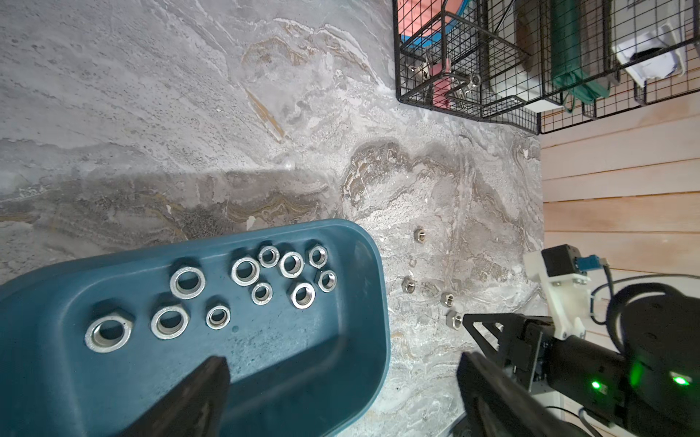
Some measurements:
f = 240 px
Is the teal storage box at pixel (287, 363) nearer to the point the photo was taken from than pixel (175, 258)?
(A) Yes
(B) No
(B)
